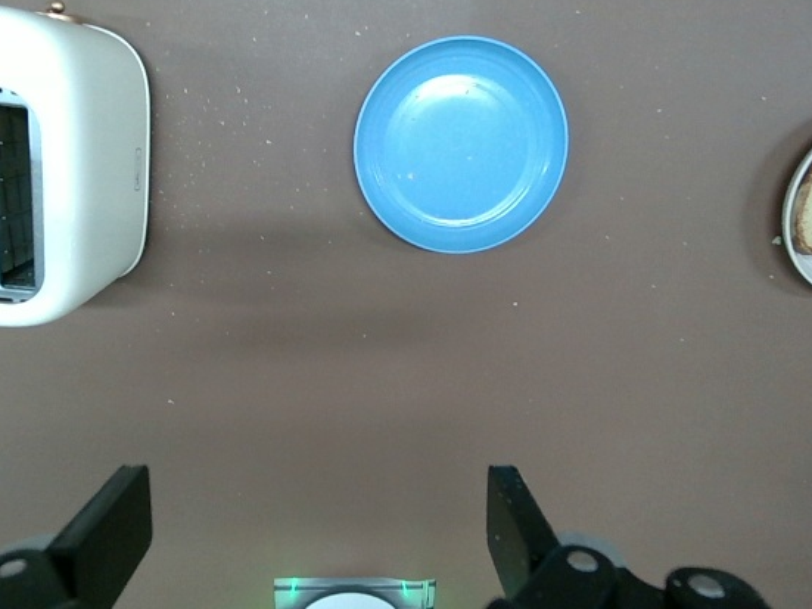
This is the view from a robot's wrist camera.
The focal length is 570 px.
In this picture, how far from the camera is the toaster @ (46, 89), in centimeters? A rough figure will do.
Somewhere near 37 cm.
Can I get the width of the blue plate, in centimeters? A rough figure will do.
20 cm wide.
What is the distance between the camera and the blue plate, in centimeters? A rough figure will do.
54 cm, roughly.
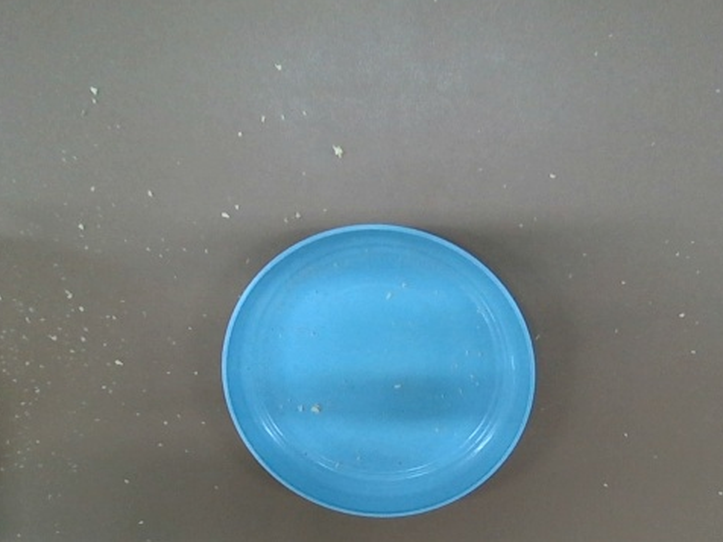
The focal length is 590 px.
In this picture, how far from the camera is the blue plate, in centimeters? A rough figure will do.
Somewhere near 39 cm.
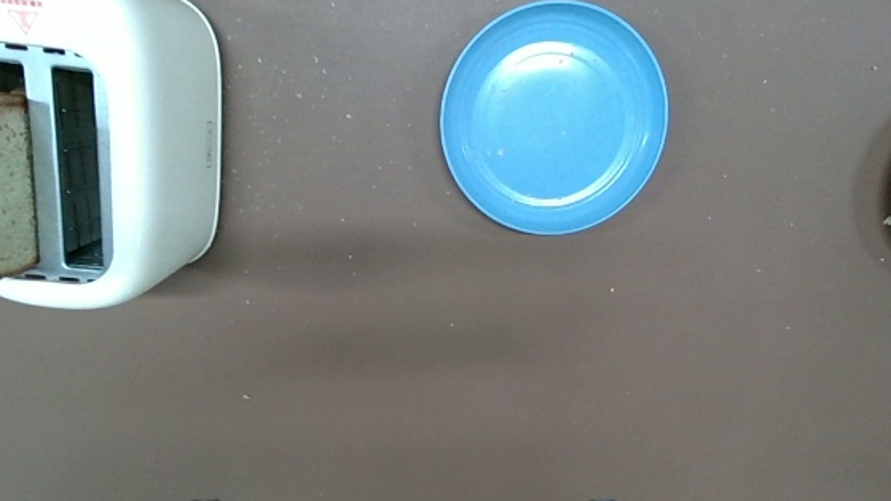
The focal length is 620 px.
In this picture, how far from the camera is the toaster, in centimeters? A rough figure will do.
Somewhere near 37 cm.
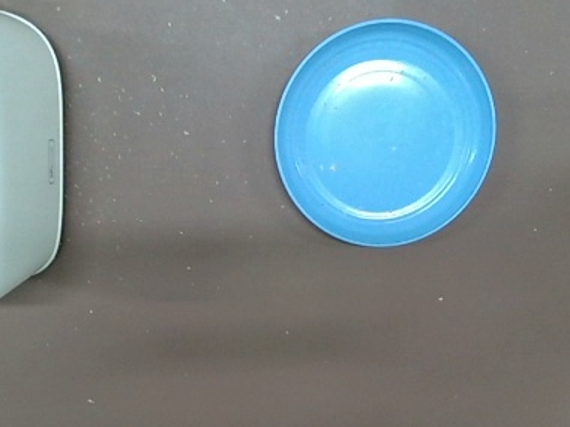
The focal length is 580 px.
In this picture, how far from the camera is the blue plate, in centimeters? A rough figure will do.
Somewhere near 53 cm.
